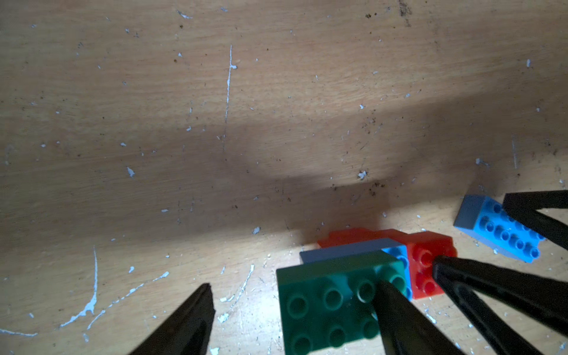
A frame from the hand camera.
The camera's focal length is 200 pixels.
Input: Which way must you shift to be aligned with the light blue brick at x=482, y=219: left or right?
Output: Right!
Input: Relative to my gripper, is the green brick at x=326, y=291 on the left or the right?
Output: I'm going with right.
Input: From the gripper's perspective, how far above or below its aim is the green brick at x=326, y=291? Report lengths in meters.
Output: Approximately 0.016 meters up.
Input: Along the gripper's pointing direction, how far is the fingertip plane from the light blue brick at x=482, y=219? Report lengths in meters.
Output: I'd say 0.067 meters.
